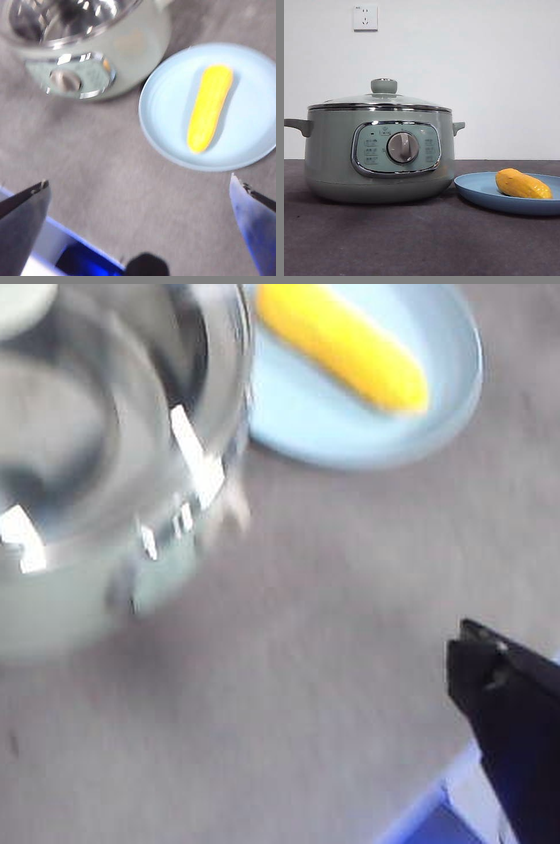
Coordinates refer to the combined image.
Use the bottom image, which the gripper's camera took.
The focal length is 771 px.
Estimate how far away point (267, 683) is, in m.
0.41
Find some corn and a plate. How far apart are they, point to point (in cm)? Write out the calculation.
Corn: pixel (339, 339), depth: about 47.9 cm
Plate: pixel (446, 397), depth: about 49.0 cm
Difference in the image plane: about 7.8 cm
Depth difference = 49.0 - 47.9 = 1.1 cm
Distance = sqrt(difference in the image plane^2 + depth difference^2) = sqrt(7.8^2 + 1.1^2) = 7.9 cm
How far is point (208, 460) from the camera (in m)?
0.31
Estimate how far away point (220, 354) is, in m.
0.34
